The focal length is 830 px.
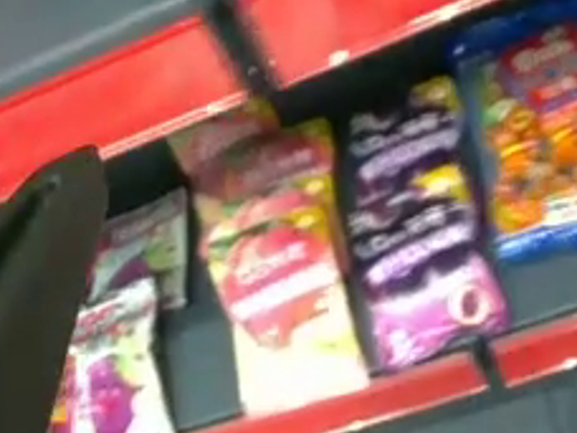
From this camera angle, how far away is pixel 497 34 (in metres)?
0.72

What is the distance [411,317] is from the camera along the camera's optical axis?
0.65 m

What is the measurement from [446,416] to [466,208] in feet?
1.37

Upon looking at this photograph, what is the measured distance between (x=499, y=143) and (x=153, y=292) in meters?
0.33

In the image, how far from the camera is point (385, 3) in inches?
12.36

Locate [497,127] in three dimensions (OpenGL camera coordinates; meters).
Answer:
(0.174, 0.072, -0.677)

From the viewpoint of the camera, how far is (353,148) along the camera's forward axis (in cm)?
76.3

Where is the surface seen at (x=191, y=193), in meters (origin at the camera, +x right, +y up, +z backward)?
(-0.094, 0.021, -0.847)

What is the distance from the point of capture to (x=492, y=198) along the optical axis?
653mm

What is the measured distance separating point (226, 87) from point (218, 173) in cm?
47.1

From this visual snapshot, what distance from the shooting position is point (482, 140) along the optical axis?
0.68m

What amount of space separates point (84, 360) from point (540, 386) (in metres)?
0.53

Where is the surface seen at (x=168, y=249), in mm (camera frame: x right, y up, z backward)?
(-112, -33, -809)

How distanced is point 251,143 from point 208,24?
483 millimetres

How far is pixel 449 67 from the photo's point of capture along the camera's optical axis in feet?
2.44

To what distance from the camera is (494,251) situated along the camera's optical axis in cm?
65.3

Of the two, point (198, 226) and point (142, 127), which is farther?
point (198, 226)

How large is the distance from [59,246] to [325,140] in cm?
67.5

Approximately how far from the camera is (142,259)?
2.677ft
